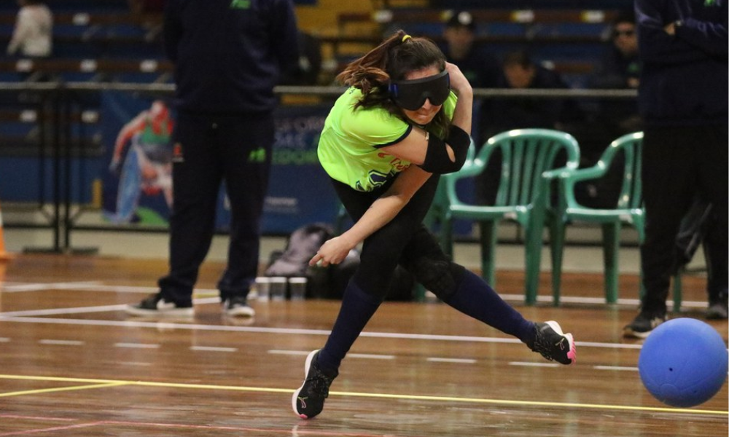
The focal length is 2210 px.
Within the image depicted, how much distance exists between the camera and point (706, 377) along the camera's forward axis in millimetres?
6960

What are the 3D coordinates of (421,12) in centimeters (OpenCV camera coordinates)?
(76, -275, 2944)

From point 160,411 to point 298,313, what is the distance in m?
5.98

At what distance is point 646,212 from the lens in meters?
11.2

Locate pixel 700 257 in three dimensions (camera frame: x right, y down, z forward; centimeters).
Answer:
(269, 31, 1769)

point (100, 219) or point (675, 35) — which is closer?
point (675, 35)

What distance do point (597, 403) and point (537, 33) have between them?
68.5ft

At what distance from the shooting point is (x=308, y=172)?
61.4 feet

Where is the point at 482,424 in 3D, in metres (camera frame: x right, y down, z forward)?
(0.38, 0.66, 7.09)

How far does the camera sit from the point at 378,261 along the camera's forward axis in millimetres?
7271

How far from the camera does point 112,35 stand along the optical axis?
31903mm

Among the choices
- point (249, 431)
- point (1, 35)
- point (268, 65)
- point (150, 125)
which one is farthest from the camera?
point (1, 35)

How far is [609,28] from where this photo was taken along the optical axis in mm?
27566

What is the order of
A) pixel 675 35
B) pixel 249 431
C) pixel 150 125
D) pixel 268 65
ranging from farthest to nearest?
1. pixel 150 125
2. pixel 268 65
3. pixel 675 35
4. pixel 249 431

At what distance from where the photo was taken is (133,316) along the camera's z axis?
1274 cm

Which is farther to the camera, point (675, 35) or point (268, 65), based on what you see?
point (268, 65)

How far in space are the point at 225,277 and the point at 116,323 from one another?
0.97 m

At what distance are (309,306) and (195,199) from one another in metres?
1.76

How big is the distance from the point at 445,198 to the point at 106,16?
18.0 meters

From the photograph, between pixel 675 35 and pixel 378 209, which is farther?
pixel 675 35

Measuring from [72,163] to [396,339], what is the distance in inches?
530

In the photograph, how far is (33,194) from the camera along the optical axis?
2283cm

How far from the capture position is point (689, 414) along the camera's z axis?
748 cm
